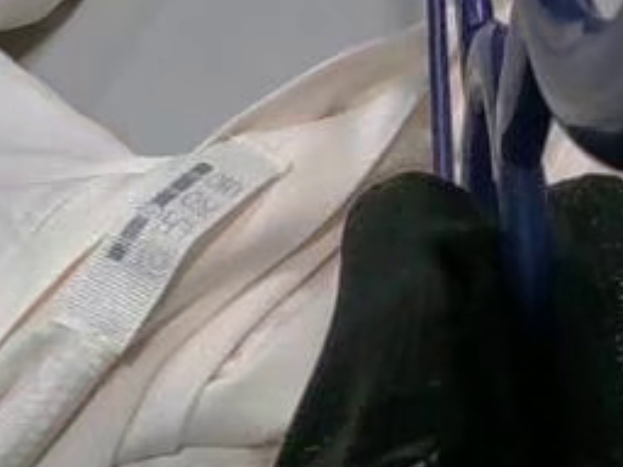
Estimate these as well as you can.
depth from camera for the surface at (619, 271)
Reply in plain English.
Somewhere near 6.9 cm.

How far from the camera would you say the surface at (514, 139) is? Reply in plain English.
I'd estimate 8.2 cm.

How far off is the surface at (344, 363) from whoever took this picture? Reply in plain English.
Close to 7.1 cm.

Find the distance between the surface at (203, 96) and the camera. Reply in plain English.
Estimated at 28.3 cm.

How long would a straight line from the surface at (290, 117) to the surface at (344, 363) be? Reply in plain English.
About 16.5 cm, straight-line.

